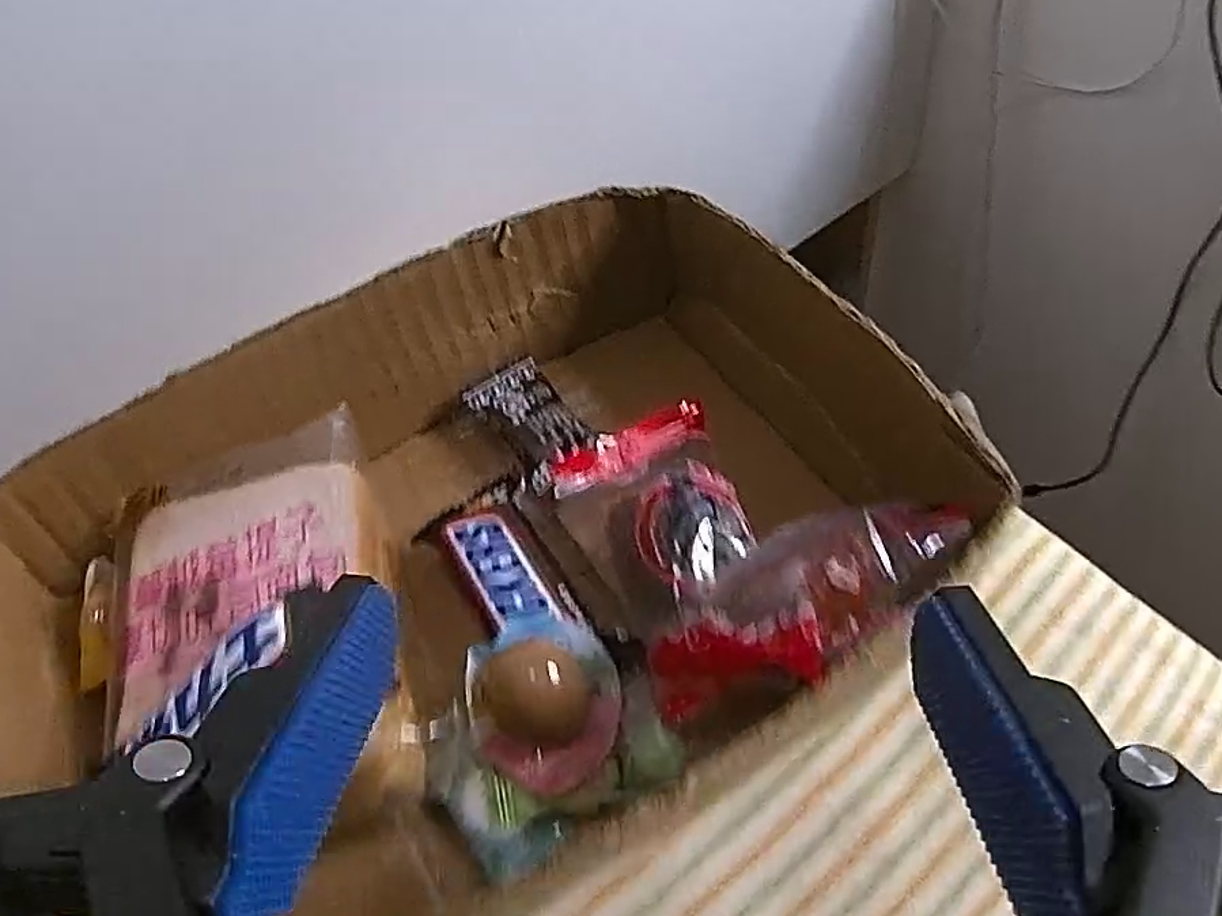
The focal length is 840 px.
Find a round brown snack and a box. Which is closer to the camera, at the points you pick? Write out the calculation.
Round brown snack: pixel (532, 691), depth ≈ 19.3 cm
Box: pixel (644, 298), depth ≈ 30.5 cm
Comparison: 19.3 < 30.5
Answer: round brown snack
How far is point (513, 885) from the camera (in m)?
0.179
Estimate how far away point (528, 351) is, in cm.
29.0
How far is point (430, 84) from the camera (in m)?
0.302
